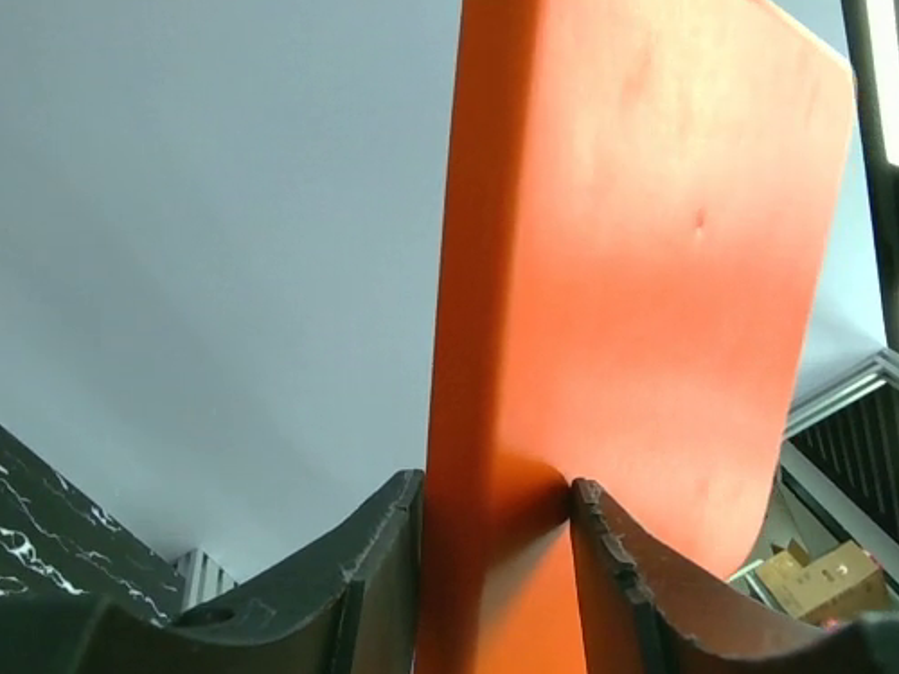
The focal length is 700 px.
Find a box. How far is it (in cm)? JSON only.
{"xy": [836, 586], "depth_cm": 380.6}
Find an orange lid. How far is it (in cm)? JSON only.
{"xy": [653, 124], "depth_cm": 14.1}
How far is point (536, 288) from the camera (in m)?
0.123
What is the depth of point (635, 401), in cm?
16.4
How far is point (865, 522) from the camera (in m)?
4.129
